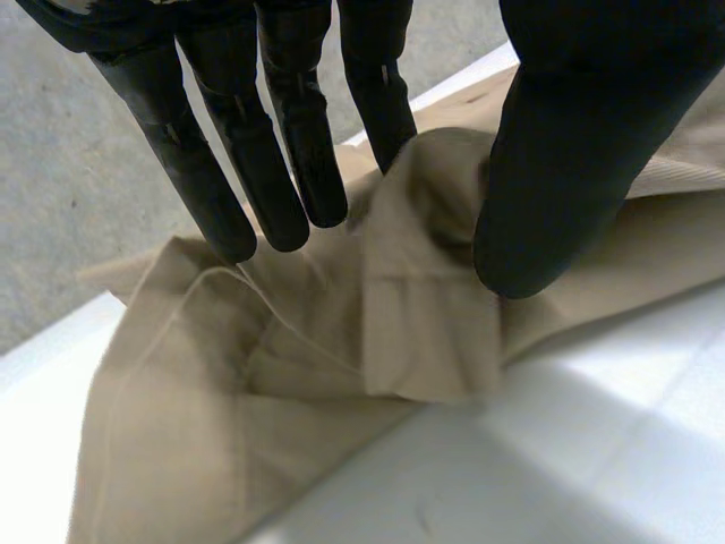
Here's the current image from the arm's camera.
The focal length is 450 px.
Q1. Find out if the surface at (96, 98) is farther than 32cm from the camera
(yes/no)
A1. yes

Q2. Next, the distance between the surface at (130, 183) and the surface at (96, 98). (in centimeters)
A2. roughly 9.5cm

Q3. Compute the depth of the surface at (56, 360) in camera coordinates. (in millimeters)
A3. roughly 404mm

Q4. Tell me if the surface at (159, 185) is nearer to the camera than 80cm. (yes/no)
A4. yes

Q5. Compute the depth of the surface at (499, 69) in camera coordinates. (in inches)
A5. roughly 24.5in

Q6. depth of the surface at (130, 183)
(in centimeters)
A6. roughly 51.6cm

